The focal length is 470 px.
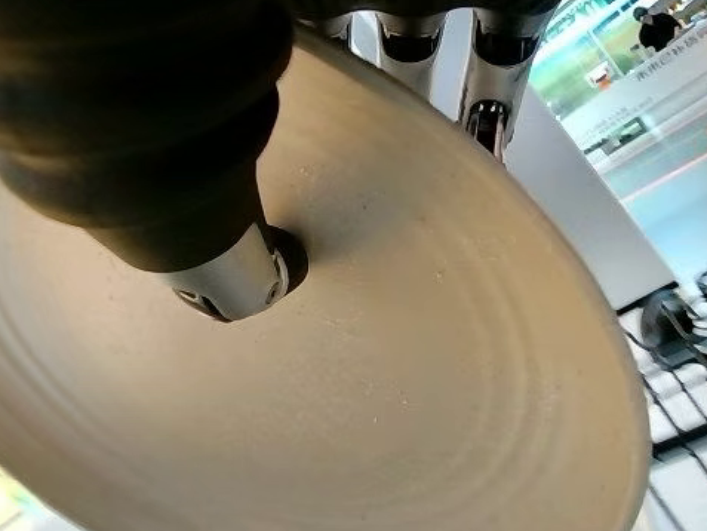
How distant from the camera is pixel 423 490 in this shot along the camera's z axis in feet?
0.49

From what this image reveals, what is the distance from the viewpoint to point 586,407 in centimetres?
10.9

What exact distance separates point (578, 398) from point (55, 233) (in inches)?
5.93

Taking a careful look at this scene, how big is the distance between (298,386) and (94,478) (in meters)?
0.11

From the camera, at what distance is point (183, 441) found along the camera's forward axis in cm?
17.4

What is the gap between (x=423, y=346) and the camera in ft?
0.41

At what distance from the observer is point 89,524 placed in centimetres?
19.4

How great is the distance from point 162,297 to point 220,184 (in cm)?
9.7

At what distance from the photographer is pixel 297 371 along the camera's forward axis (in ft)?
0.48

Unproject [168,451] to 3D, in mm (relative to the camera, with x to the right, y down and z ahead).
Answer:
(-70, 71, 178)

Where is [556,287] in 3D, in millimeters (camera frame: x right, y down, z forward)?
(40, 4, 94)

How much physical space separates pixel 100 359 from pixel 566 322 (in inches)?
5.84

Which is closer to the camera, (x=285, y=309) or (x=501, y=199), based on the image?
(x=501, y=199)

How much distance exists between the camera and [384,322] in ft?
0.41

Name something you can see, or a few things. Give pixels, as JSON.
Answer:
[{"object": "round beige ceramic plate", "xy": [377, 384]}]

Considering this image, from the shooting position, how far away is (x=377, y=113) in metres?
0.09

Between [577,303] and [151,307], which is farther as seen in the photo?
[151,307]

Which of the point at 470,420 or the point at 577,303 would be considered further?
the point at 470,420
